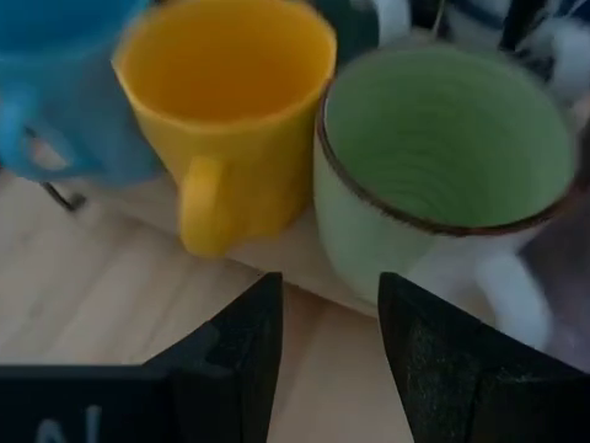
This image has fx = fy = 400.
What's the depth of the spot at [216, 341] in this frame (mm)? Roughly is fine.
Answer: About 68 millimeters.
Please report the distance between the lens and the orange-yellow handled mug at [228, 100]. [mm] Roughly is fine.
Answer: Somewhere near 222 millimeters.
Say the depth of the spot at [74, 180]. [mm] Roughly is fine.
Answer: Around 247 millimeters.
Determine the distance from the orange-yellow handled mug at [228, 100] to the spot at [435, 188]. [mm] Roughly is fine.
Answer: Just about 121 millimeters.
